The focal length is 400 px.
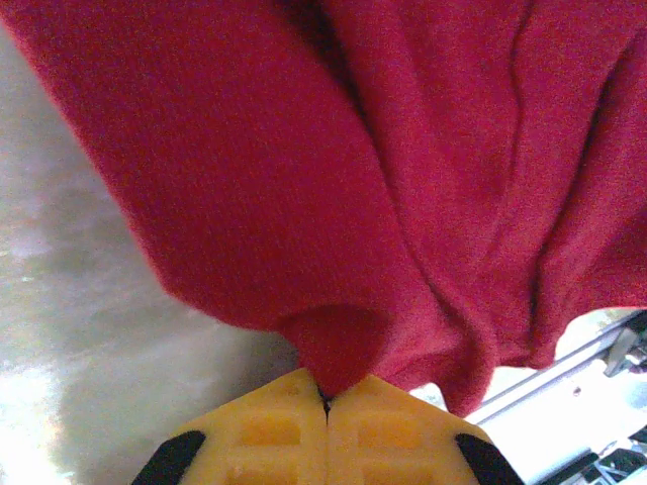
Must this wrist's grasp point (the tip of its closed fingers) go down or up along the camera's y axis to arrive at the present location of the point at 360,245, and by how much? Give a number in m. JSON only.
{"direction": "up", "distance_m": 0.029}

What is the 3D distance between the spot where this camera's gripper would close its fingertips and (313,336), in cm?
1.9

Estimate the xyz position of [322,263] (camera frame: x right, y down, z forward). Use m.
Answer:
(0.000, 0.004, 0.072)

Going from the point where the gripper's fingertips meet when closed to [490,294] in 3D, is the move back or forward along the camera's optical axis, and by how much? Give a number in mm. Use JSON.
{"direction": "forward", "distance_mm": 39}

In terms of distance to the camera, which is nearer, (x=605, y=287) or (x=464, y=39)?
(x=464, y=39)

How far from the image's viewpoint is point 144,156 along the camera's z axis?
6.1 cm

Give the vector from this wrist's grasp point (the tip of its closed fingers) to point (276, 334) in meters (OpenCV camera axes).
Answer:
(-0.014, -0.004, 0.015)

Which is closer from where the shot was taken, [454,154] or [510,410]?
[454,154]

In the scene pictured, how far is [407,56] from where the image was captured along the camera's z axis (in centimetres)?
7.2

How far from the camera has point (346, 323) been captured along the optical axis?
7.9 cm

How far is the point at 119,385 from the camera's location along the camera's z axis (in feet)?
0.314

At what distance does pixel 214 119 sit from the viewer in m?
0.061

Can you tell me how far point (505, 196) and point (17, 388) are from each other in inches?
4.88

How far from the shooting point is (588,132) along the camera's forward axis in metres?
0.109

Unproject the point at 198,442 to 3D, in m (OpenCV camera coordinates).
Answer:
(-0.019, 0.031, 0.061)

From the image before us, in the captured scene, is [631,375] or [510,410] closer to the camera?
[510,410]

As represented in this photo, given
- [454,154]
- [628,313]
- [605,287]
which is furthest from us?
[628,313]

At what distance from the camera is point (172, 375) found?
0.101 metres

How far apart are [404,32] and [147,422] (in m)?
0.114

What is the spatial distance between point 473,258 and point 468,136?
3.6 cm

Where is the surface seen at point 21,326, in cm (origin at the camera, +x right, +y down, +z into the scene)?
(-5.8, 1.6, 7.6)

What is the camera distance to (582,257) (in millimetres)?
137

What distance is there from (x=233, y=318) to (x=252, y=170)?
29 mm

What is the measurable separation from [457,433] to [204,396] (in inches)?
2.96

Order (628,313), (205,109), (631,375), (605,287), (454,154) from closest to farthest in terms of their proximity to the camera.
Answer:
(205,109), (454,154), (605,287), (628,313), (631,375)

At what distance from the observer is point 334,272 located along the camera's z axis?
7.2 centimetres

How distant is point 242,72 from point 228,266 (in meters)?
0.032
